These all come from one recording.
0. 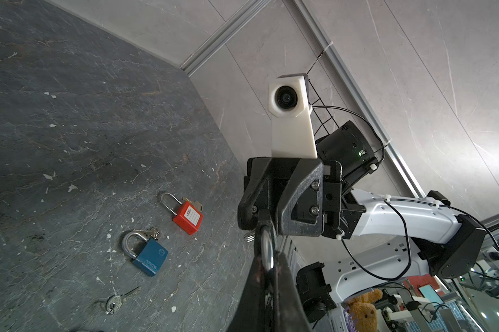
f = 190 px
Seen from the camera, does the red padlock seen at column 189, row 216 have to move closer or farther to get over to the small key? closer
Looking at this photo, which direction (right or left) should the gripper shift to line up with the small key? left
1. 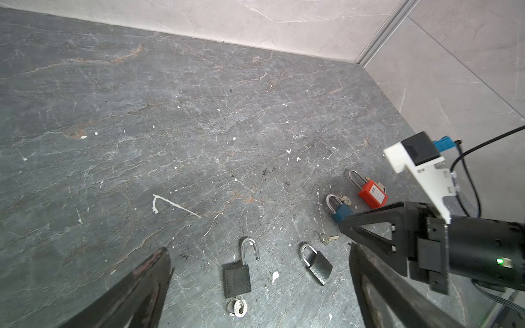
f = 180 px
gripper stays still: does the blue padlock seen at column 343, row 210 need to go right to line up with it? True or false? false
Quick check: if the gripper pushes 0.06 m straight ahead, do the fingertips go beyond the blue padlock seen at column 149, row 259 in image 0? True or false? false
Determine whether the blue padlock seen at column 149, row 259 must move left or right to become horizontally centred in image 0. right
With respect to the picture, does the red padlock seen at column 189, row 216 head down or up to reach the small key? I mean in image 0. down
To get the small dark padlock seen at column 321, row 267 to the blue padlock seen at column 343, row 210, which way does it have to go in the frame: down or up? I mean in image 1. up
